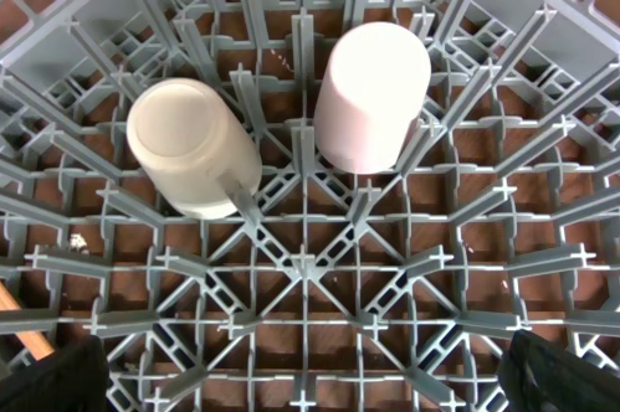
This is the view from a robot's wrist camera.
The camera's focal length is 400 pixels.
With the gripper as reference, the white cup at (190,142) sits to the left.
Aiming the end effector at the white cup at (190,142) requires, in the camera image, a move up.
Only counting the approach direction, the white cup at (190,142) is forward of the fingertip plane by 6 inches.
